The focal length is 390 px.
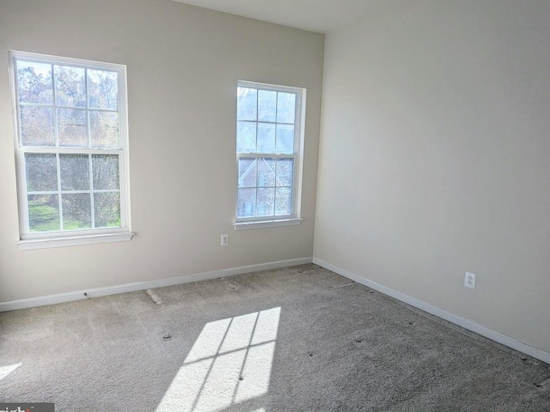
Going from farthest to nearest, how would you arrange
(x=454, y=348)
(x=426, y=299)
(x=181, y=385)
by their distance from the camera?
(x=426, y=299)
(x=454, y=348)
(x=181, y=385)

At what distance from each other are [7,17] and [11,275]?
1.99m

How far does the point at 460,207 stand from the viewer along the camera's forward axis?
314cm

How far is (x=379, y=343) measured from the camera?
9.33 ft

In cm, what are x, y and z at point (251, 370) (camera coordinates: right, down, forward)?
(-15, 103, 245)

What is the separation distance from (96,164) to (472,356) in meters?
3.33

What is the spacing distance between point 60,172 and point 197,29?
178 centimetres

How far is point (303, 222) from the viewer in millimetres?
4641

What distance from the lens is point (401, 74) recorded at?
3.57 metres

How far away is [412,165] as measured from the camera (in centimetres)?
351

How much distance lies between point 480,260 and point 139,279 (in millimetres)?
2974

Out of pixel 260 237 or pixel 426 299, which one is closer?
pixel 426 299

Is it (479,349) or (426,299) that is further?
(426,299)

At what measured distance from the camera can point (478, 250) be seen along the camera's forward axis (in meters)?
3.03

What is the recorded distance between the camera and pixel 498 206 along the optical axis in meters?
2.88

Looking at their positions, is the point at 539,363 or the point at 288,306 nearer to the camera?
the point at 539,363

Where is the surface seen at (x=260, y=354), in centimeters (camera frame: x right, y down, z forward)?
(-10, 101, 264)

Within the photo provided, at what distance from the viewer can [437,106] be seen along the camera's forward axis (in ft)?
10.7

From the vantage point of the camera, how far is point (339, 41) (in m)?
4.23

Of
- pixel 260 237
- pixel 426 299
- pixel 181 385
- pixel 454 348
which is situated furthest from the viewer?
pixel 260 237

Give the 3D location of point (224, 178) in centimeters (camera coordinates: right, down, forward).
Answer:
(-52, -29, 404)

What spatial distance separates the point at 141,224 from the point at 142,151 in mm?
676

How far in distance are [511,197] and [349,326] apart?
1.53 m
